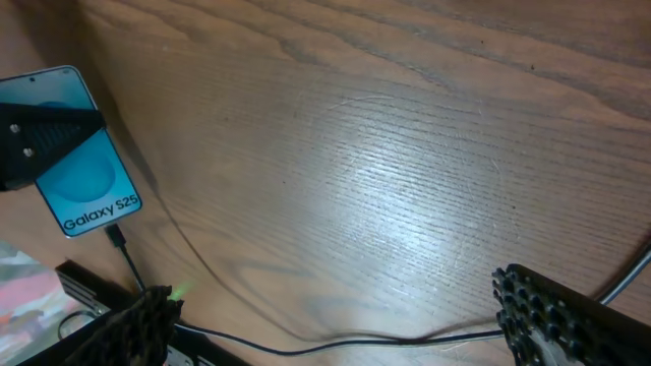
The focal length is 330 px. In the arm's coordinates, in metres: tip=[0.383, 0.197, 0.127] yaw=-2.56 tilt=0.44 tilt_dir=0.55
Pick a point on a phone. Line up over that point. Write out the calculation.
Phone: at (86, 188)
Going straight down, the gripper lands at: (416, 159)
Gap right in the picture ≈ -0.289 m
Gap up in the picture ≈ -0.061 m
Picture right, in the arm's axes = (cos(yaw), sin(yaw)) = (cos(-2.56), sin(-2.56)) = (-0.836, -0.549)
Picture up, in the arm's axes = (-sin(yaw), cos(yaw)) = (0.549, -0.836)
Move = gap right * picture right + gap up * picture up = -0.289 * (-0.836, -0.549) + (-0.061) * (0.549, -0.836) = (0.208, 0.210) m
Goal = tip + move = (0.383, 0.197) + (0.208, 0.210) = (0.591, 0.407) m
Length of the move = sqrt(0.208^2 + 0.210^2) = 0.296 m
Already lined up (within 0.02 m)? 0.296 >= 0.02, so no
